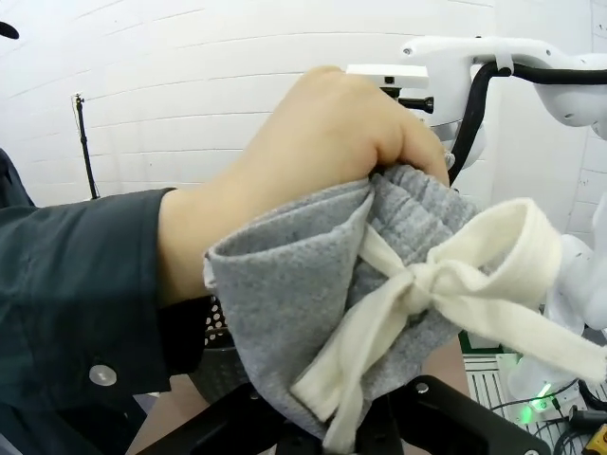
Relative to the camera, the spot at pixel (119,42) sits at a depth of 152 centimetres.
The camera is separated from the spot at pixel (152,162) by 183 centimetres.
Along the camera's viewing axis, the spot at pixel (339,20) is 136 centimetres out.
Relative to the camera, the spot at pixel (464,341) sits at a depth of 148 centimetres.
